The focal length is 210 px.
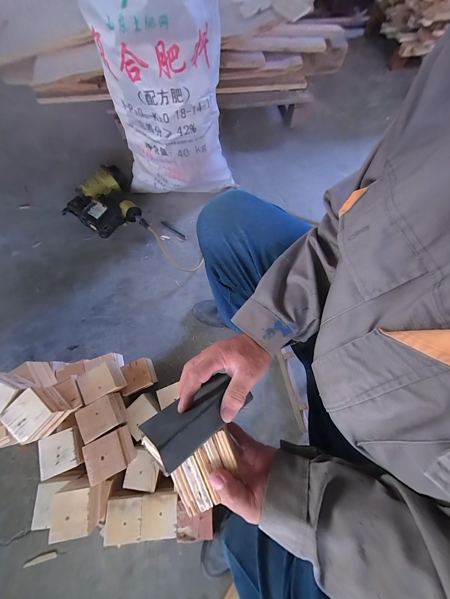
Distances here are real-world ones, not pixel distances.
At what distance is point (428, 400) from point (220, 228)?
0.35m

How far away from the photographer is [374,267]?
21.1cm

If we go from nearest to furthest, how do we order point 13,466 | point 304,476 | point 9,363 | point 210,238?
point 304,476, point 210,238, point 13,466, point 9,363

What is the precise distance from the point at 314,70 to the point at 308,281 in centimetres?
136.9

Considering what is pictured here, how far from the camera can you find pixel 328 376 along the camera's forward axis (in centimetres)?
25.1

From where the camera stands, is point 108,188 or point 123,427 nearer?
point 123,427

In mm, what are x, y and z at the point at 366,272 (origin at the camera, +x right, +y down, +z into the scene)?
(142, -27, 216)

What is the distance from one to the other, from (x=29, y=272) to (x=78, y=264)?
0.641 feet

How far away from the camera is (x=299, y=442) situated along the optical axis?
67.8cm

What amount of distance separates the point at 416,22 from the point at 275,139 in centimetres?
99.9

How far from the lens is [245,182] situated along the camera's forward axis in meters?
1.02

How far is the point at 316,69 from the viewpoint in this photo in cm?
105.9

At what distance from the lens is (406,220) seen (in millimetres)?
184

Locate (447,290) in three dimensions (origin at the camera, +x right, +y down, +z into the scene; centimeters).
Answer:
(17.8, -0.7, 17.2)

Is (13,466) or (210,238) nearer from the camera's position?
(210,238)

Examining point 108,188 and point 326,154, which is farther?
point 326,154

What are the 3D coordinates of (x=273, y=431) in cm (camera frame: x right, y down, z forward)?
(15.6, 42.4, 68.8)

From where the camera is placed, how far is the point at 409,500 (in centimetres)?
23.8

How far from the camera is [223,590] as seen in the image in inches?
22.28

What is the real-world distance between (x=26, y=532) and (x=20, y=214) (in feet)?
3.87

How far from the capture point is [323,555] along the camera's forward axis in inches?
9.53

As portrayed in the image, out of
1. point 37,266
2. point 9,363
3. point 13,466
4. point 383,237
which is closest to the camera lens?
point 383,237

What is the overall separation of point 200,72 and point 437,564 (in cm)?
102.1
